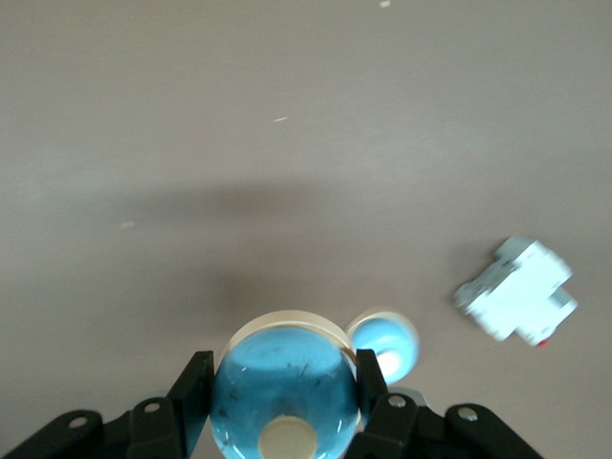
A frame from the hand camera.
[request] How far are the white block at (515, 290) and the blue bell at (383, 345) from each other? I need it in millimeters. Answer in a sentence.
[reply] My estimate is 116 millimeters.
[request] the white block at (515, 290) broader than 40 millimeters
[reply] Yep.
